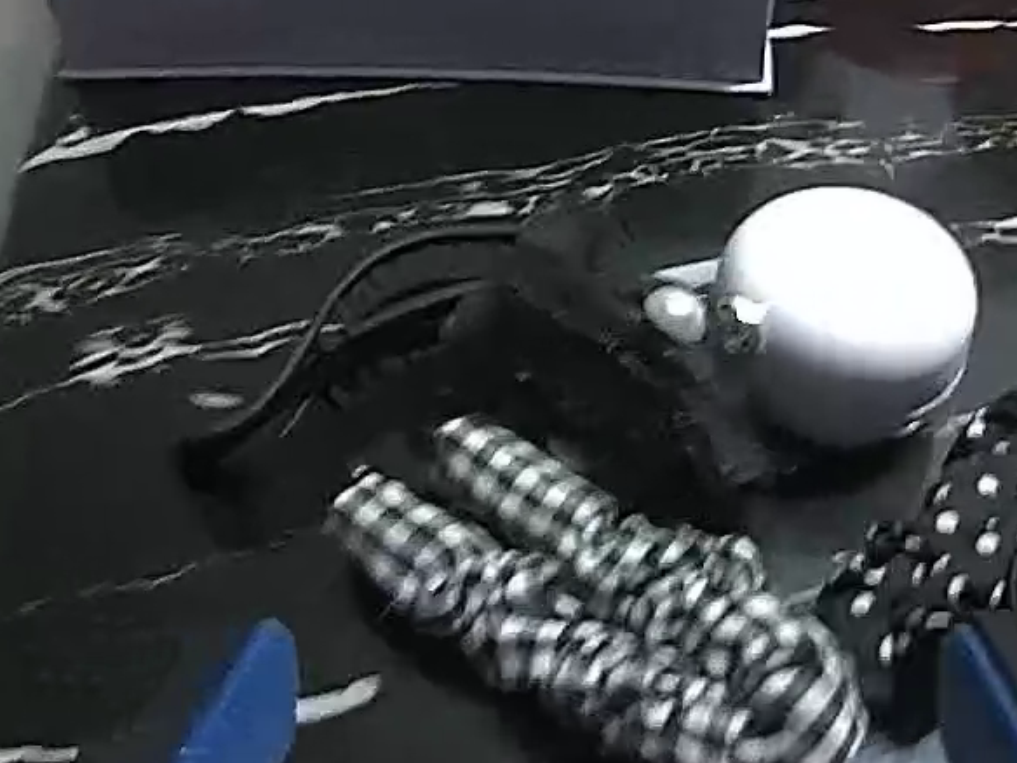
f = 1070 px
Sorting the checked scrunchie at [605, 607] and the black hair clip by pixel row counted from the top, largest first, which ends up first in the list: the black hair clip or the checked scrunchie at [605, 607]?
the checked scrunchie
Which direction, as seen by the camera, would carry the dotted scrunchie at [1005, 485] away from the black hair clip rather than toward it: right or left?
right
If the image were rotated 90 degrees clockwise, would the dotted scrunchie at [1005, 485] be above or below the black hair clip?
below
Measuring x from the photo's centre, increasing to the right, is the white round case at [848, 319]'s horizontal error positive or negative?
positive
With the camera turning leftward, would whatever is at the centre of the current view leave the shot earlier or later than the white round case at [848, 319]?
later
